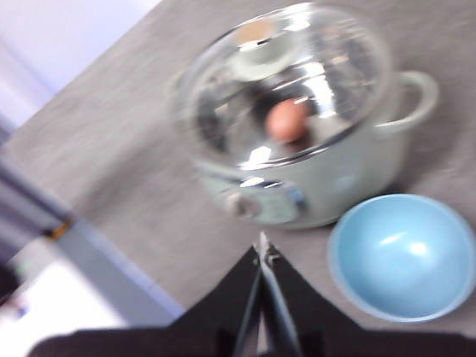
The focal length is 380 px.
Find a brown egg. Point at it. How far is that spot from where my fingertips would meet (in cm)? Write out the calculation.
Where the fingertips would meet: pixel (262, 254), depth ≈ 13.4 cm
Brown egg: pixel (285, 120), depth ≈ 43.5 cm
Forward = object depth - fingertip depth = 43.5 - 13.4 = 30.1 cm
Right of the fingertips ≈ 2.6 cm
Down from the fingertips ≈ -9.3 cm
Straight-line distance = √(forward² + right² + down²) = √(30.1² + 2.6² + (-9.3)²) = 31.6 cm
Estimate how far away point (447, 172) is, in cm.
43.2
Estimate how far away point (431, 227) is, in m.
0.36
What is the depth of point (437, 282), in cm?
35.4
